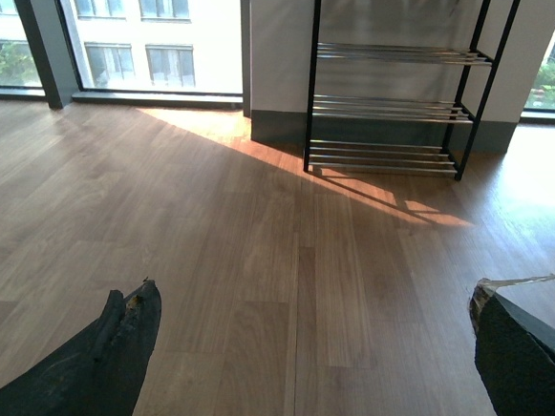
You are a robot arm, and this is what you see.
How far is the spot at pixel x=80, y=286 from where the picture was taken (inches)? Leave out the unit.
30.9
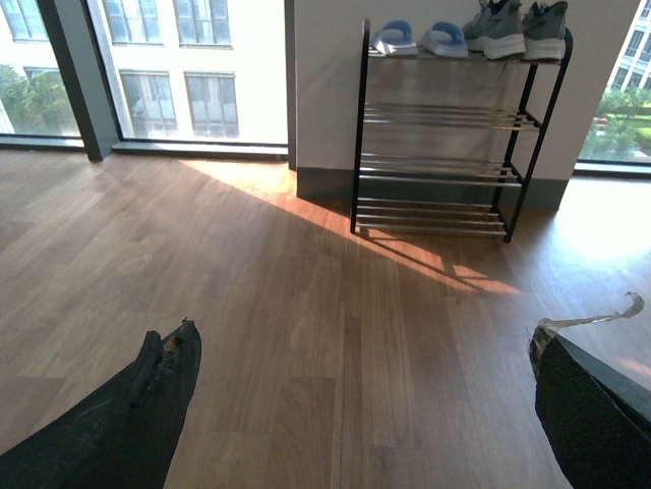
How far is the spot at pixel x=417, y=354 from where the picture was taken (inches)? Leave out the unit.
30.6
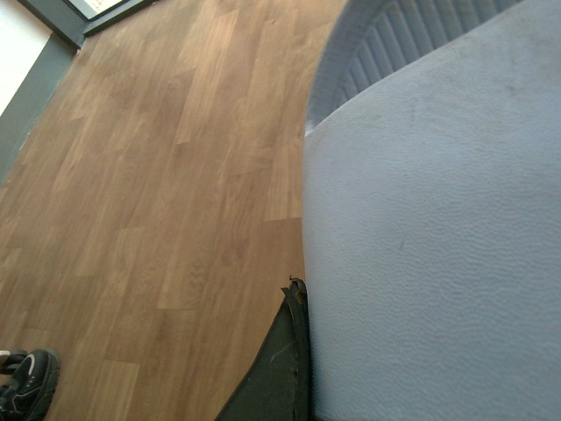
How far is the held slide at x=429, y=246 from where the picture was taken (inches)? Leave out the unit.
2.4
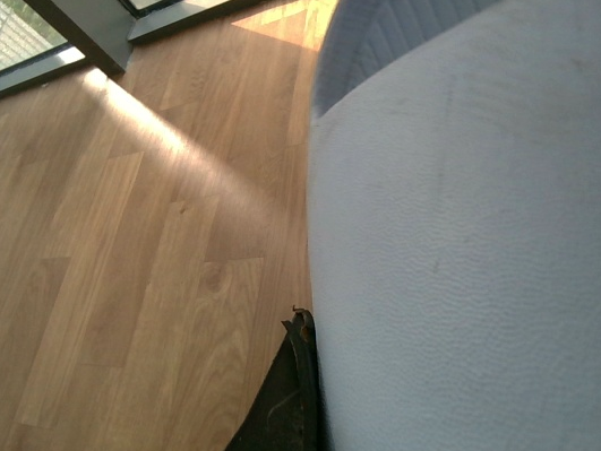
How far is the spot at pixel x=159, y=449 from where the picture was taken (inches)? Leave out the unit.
22.9
